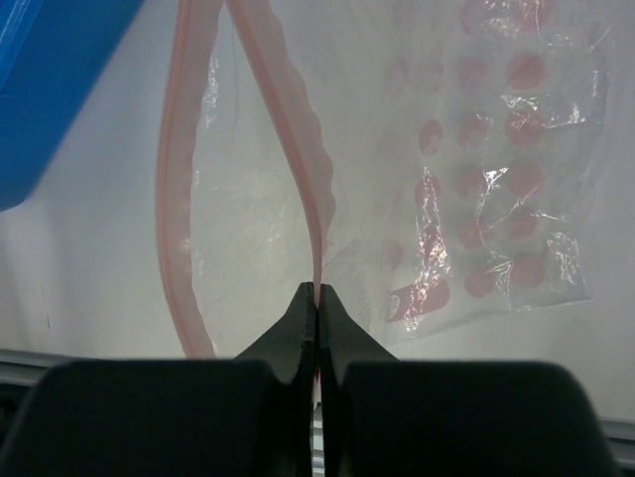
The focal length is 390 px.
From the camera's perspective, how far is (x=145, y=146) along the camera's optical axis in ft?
1.18

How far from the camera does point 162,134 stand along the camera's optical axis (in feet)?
1.15

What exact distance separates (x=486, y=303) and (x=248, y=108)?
26.7cm

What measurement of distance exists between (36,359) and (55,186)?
0.744ft

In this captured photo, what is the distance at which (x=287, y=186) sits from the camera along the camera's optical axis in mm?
343

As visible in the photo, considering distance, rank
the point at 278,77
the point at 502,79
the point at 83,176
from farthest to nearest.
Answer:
the point at 83,176 > the point at 278,77 > the point at 502,79

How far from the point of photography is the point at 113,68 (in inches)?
13.58

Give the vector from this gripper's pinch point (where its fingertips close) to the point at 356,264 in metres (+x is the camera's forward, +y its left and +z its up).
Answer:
(0.203, -0.033, -0.001)

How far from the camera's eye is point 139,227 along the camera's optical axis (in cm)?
38.5

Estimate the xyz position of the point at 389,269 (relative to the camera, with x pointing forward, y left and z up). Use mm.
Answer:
(349, -61, -24)

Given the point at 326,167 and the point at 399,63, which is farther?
the point at 326,167

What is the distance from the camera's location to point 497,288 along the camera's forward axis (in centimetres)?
33.5

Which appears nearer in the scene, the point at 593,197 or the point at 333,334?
the point at 333,334

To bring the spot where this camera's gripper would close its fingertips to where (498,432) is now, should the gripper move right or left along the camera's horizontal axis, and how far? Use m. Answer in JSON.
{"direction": "right", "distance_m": 0.016}

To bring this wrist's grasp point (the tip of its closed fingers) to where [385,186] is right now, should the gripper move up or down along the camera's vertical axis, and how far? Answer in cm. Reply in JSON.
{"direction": "up", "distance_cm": 6.7}

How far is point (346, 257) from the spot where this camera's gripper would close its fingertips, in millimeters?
204

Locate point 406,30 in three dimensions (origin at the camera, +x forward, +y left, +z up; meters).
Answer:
(0.294, -0.065, 0.162)

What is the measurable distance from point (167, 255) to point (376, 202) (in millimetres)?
213

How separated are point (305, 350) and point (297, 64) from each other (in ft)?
0.94

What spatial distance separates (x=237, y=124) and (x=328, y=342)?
287mm

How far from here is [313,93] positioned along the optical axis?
31.9cm

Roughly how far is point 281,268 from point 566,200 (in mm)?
247

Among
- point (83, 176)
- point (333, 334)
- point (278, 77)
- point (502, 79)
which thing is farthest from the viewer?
point (83, 176)

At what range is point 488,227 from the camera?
1.058ft

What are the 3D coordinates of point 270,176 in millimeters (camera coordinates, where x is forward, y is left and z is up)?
(344, 45, 59)

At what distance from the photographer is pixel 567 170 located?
11.82 inches

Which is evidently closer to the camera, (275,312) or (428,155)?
(428,155)
